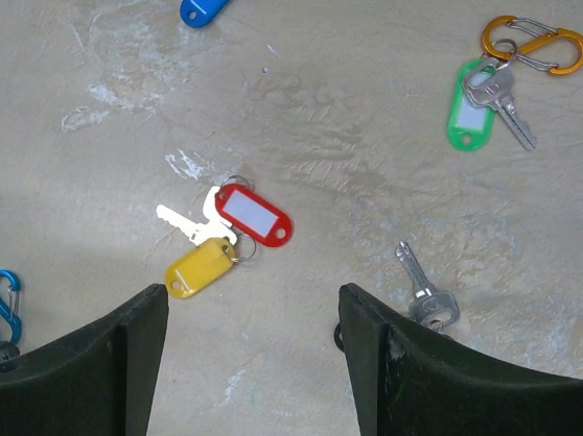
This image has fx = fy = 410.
<question>Would a block dropped immediately to the image-left of the yellow-tagged key near column 208, row 261 crowd the space between the yellow-tagged key near column 208, row 261 and the orange clip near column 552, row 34?</question>
<answer>No</answer>
<question>Suppose the photo is turned upside down. Does the yellow-tagged key near column 208, row 261 end up nearer the bottom than the orange clip?</question>
<answer>No</answer>
<question>Using column numbers that increase to the right, is the column of the blue-tagged key near column 201, row 8 the bigger number compared with the orange clip?</question>
<answer>No</answer>
<question>Trimming the image from the bottom edge upward, which of the blue-tagged key near column 201, row 8 or the yellow-tagged key near column 208, row 261 stays visible longer?</question>
<answer>The blue-tagged key</answer>
